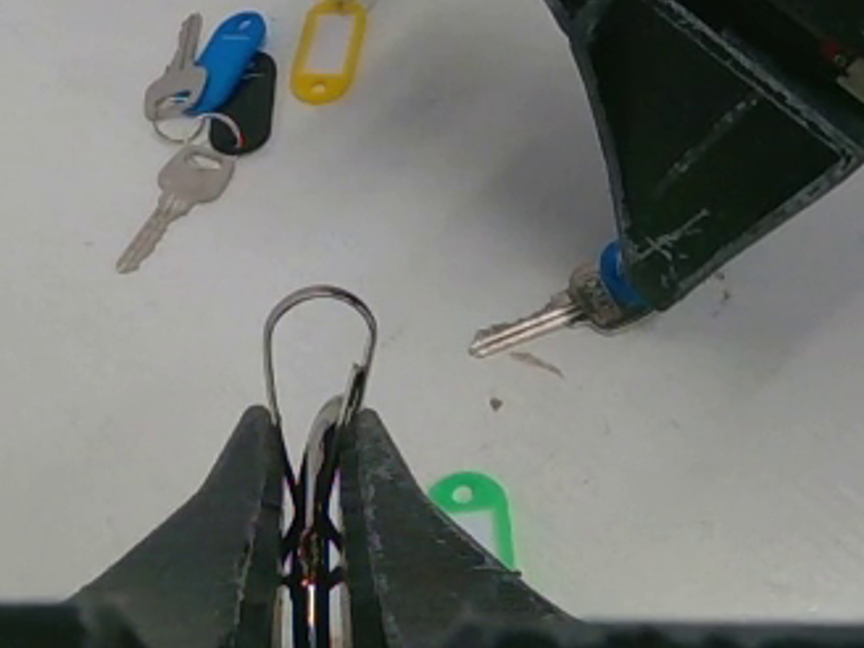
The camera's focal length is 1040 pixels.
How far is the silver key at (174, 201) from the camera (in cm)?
36.1
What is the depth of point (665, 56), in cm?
22.2
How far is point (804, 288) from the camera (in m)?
0.279
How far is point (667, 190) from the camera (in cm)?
24.2
